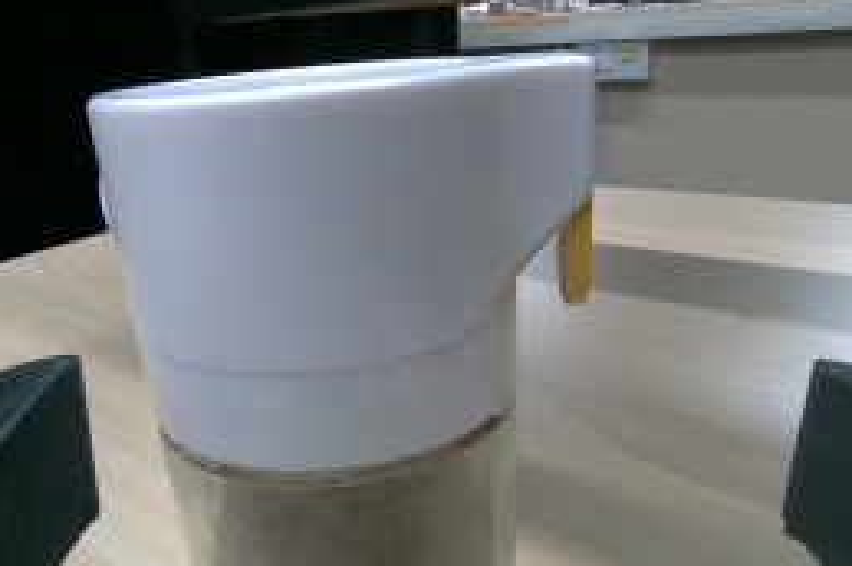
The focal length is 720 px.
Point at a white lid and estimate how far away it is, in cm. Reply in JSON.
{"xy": [340, 199], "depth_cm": 8.9}
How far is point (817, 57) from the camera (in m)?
1.399
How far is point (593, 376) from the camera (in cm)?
34.0
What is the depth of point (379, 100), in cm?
8.4
